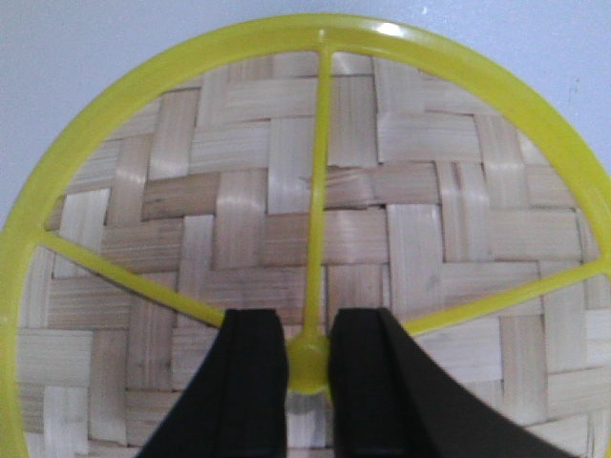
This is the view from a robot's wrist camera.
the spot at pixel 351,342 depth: 10 cm
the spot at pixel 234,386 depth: 8 cm
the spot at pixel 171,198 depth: 14 cm
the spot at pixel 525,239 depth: 14 cm
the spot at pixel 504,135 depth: 15 cm
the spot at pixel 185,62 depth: 15 cm
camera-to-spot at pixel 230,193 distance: 14 cm
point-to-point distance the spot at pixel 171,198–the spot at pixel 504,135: 11 cm
